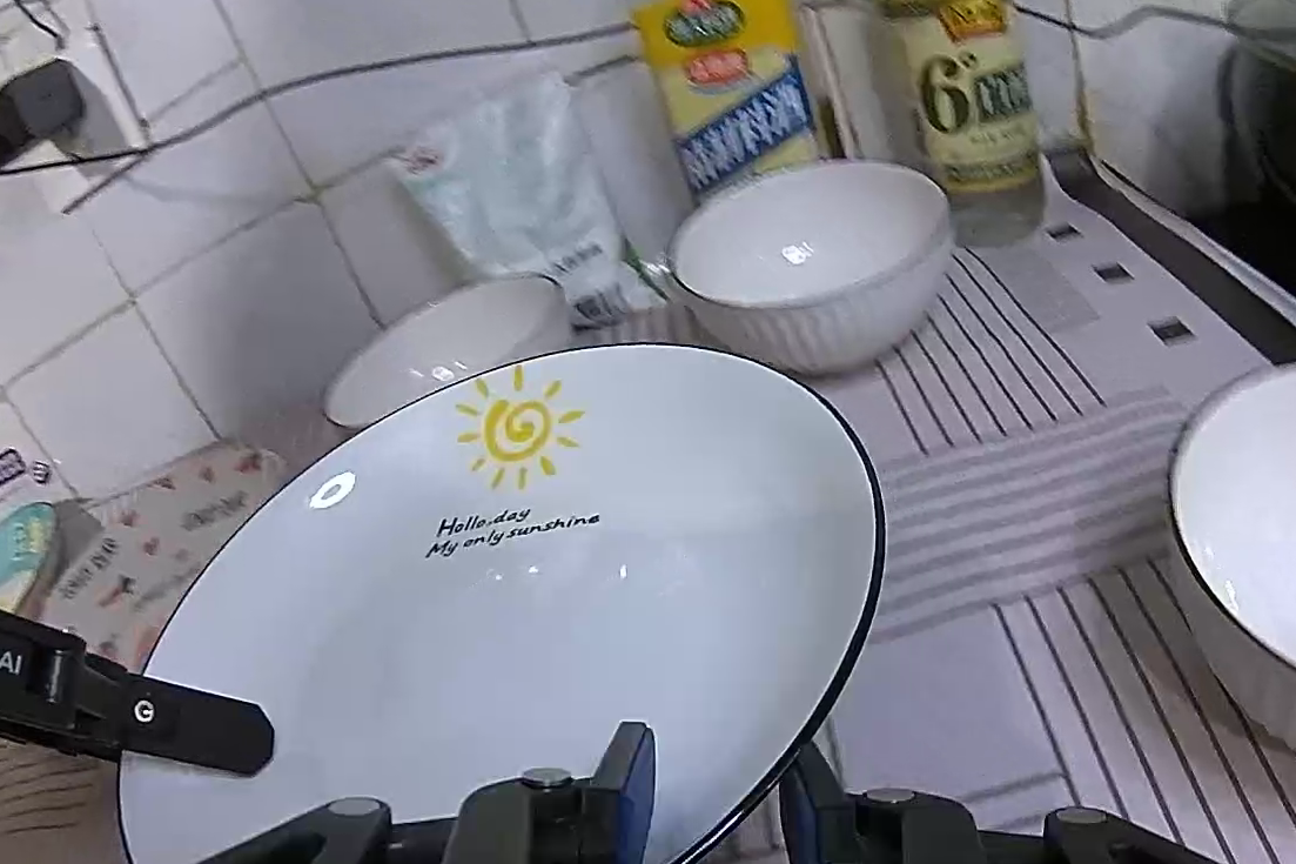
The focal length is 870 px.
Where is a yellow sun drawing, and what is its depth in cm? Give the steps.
Location: (516, 428)
Edges: (477, 472), (551, 382)
Apparent span = √((551 - 477)² + (472 - 382)²) = 117 px
Real span ≈ 3.4 cm
Distance from the camera = focal length · real span / apparent span = 870 · 3.4 / 117 = 25.3 cm
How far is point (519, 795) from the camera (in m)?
0.093
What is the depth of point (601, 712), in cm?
18.9
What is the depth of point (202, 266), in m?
0.456
